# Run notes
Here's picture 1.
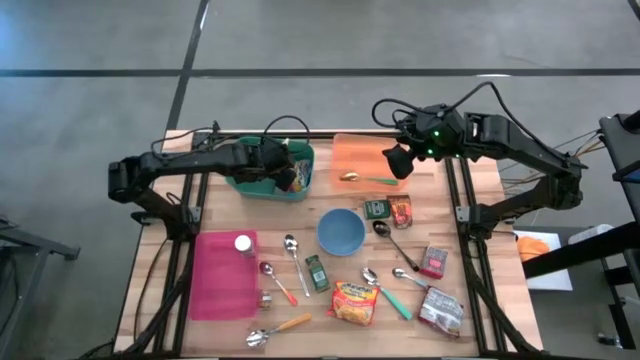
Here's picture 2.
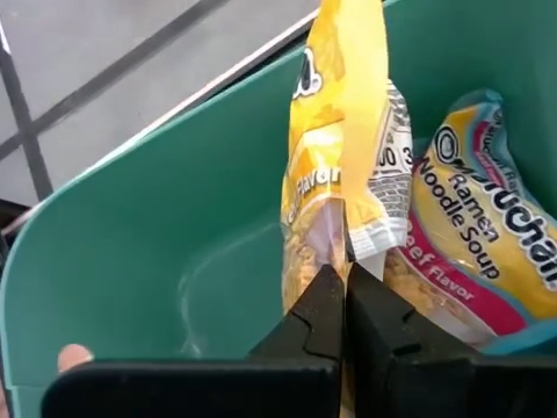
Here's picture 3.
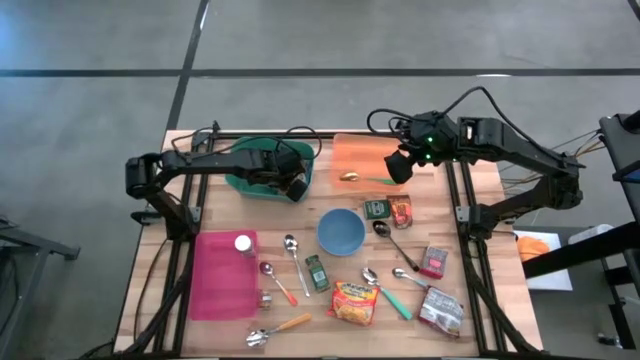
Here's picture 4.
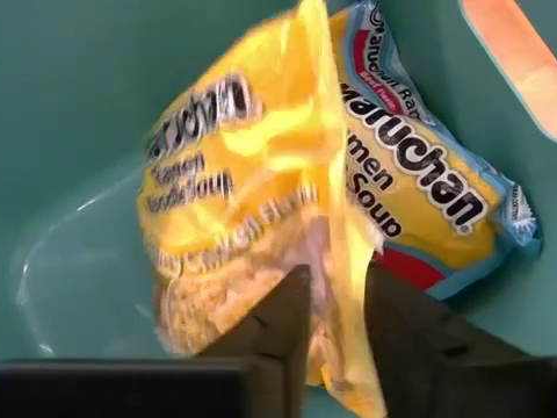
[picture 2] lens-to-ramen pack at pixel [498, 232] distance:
17.2 cm.
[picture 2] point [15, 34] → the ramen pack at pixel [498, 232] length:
231.3 cm.
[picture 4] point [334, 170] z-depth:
10.6 cm.
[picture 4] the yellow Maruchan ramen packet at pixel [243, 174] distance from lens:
13.4 cm.
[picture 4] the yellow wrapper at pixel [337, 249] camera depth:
10.5 cm.
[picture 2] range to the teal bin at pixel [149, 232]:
23.2 cm.
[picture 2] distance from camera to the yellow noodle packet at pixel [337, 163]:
9.5 cm.
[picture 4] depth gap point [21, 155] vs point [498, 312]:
3.1 cm.
